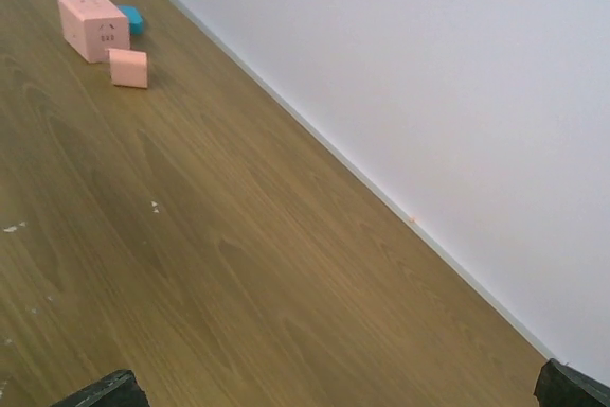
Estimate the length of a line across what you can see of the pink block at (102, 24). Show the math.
True span ≈ 8.7 cm
Edge pixels: (62, 31), (127, 20)
Apparent span = √((127 - 62)² + (31 - 20)²) = 66 px
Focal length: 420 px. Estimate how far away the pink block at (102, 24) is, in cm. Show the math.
Depth = focal length × true span / apparent span = 420 × 8.7 / 66 = 55.4 cm
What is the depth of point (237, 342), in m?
0.37
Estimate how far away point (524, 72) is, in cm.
39.2
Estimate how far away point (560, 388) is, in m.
0.09
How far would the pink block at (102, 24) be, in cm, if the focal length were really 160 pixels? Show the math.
Depth = focal length × true span / apparent span = 160 × 8.7 / 66 = 21.1 cm
